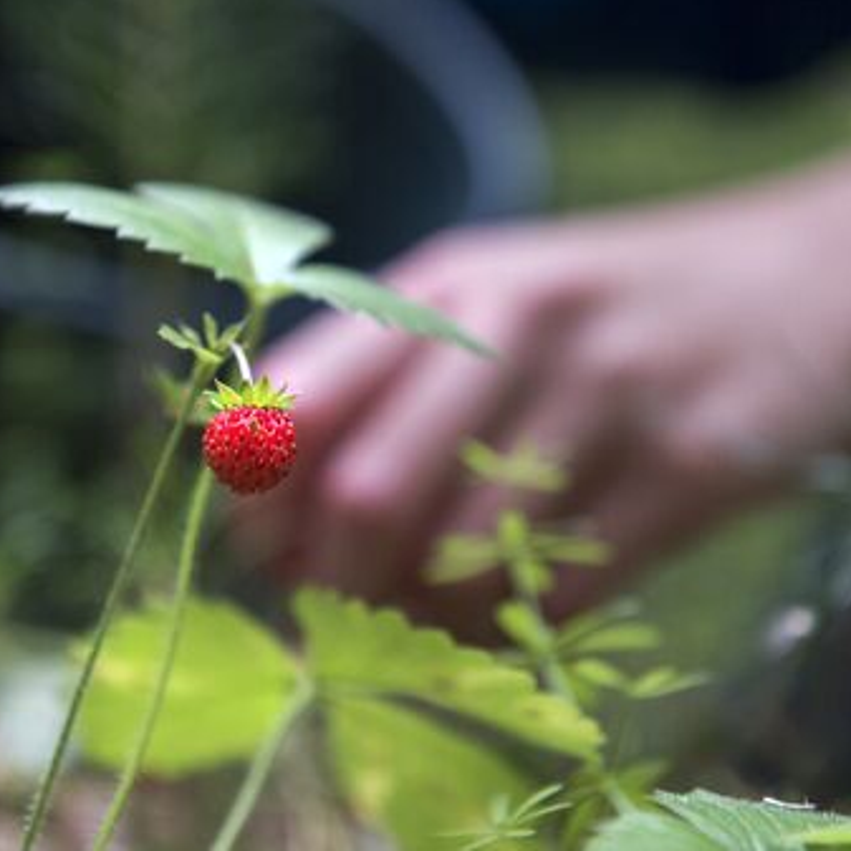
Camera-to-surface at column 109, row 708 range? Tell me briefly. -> 459 mm or so.
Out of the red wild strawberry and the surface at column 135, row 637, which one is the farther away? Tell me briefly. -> I think the surface at column 135, row 637.
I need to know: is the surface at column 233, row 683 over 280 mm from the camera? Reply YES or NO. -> YES
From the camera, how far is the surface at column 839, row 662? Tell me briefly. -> Close to 489 mm.
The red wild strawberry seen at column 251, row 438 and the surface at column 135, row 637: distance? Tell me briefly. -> They're about 96 mm apart.
